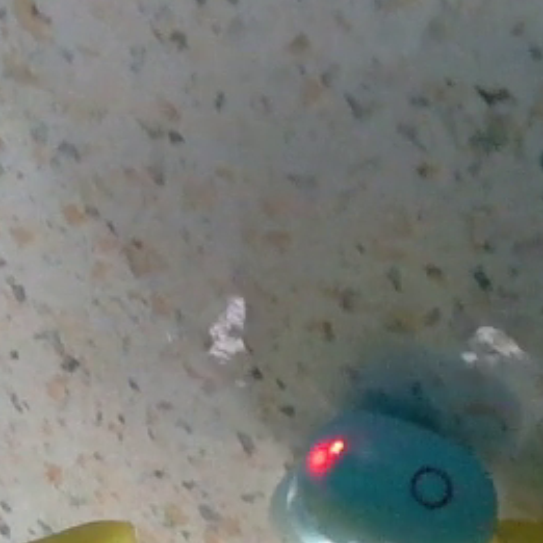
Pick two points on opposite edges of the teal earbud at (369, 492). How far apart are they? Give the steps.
Physical span ~ 2.6 cm
Opposite edges: (280, 483), (495, 506)
Apparent span = sqrt((495 - 280)**2 + (506 - 483)**2) = 216 px
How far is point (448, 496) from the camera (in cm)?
8.6
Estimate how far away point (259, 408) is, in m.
0.099
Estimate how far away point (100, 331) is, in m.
0.103
